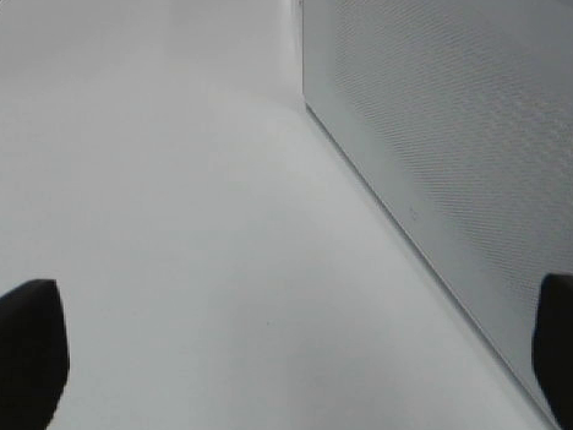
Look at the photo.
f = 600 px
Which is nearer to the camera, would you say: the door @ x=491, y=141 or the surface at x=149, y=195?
The door @ x=491, y=141.
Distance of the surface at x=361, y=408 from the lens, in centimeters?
32.4cm.
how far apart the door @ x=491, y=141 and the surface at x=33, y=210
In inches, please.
12.2in.
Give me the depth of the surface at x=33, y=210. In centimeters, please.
42.4cm.
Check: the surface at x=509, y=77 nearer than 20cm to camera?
Nope.
